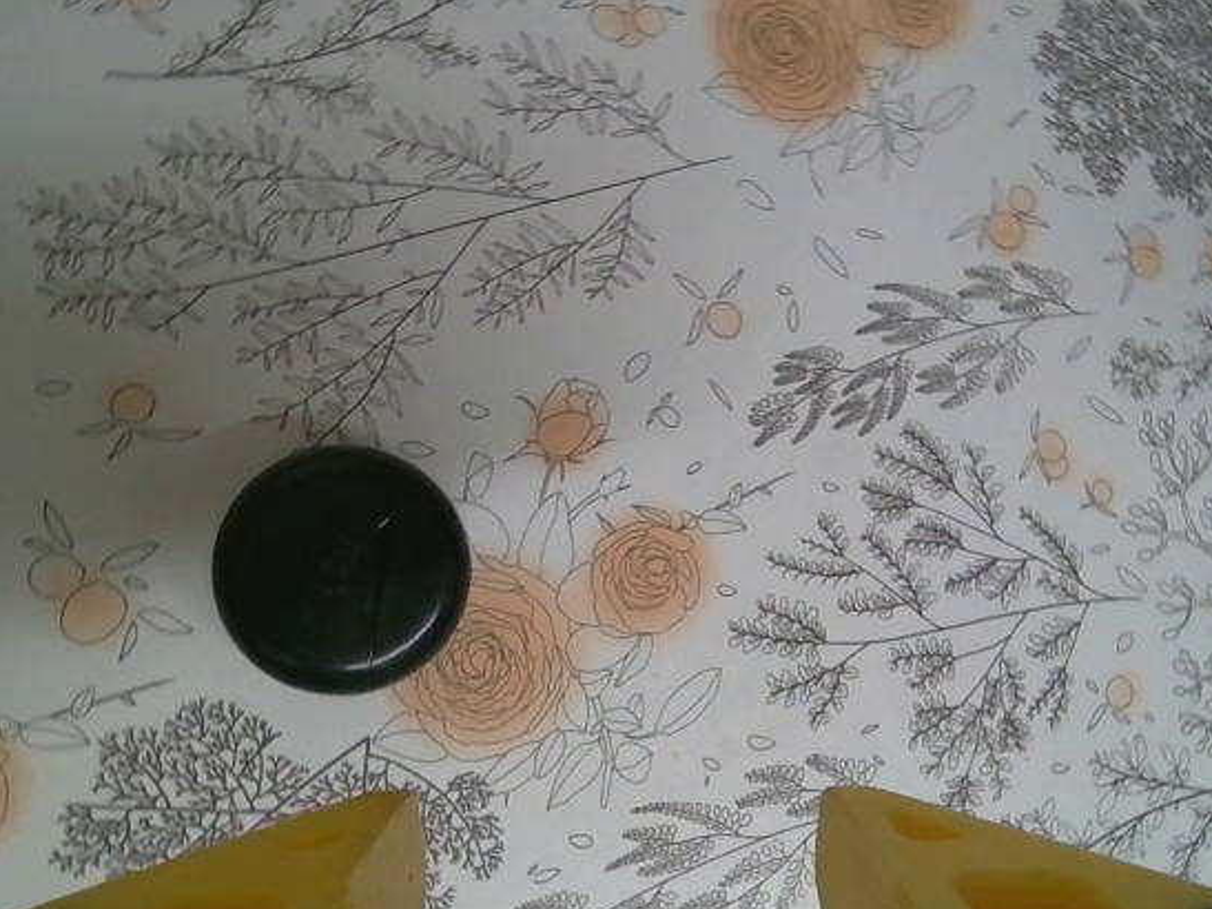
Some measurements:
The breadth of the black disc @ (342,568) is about 4.8 cm.
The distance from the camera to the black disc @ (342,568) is 16.4 cm.
